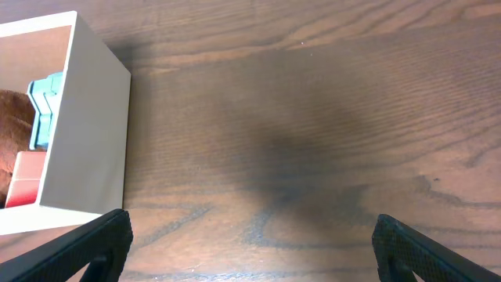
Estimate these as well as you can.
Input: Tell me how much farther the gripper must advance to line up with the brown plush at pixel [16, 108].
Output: 6.3 inches
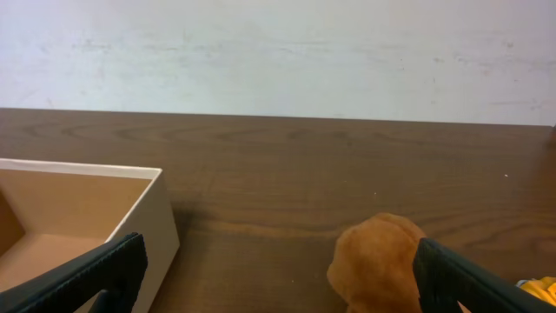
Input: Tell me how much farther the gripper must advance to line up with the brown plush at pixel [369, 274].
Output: 3.2 inches
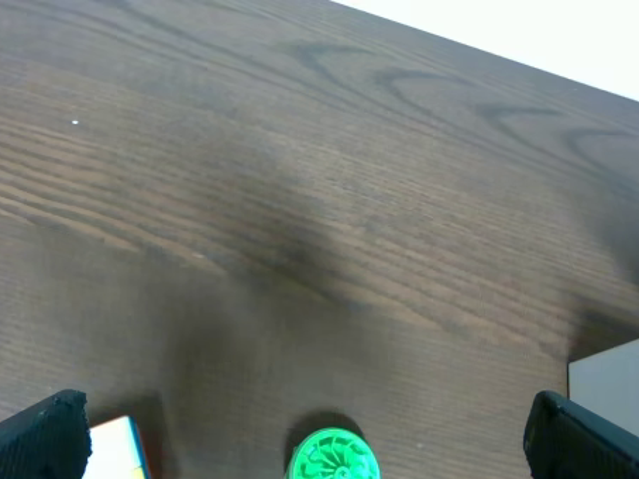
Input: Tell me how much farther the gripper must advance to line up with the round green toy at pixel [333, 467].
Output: 4.1 inches
